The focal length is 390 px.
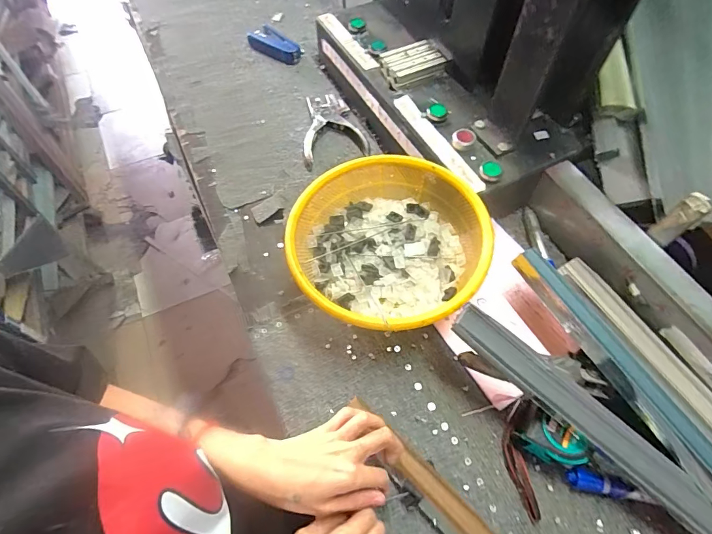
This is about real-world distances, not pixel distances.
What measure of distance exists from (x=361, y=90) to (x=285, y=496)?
1.884 feet

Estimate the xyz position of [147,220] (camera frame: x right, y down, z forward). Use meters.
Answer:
(-0.872, -0.195, 1.649)

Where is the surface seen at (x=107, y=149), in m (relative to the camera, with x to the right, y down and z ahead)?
(-1.098, -0.521, 1.744)

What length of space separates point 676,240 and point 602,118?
17.1 cm

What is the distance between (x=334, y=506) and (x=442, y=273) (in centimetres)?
27.5

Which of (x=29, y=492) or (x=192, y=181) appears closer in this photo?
(x=29, y=492)

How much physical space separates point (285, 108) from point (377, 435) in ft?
1.806

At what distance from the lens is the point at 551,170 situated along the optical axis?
0.508 meters

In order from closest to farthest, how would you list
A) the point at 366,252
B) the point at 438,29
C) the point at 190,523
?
the point at 190,523 → the point at 366,252 → the point at 438,29

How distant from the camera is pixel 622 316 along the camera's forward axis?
0.458 meters

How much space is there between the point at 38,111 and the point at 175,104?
109.6cm

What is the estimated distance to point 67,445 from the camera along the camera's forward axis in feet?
0.676

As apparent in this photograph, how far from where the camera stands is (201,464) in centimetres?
24.7

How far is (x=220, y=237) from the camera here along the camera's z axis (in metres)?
0.550

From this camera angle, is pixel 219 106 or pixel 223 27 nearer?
pixel 219 106

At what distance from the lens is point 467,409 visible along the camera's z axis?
1.423 feet

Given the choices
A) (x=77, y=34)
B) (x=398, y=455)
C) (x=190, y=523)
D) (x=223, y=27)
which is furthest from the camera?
(x=77, y=34)

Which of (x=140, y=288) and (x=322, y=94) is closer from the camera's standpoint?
(x=322, y=94)

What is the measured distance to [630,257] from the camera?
0.446m

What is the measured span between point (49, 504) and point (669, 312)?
0.537 meters

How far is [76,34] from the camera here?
205.7 cm

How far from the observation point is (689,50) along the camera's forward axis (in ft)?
1.420

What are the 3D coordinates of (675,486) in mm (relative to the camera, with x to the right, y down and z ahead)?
(283, 195, 350)
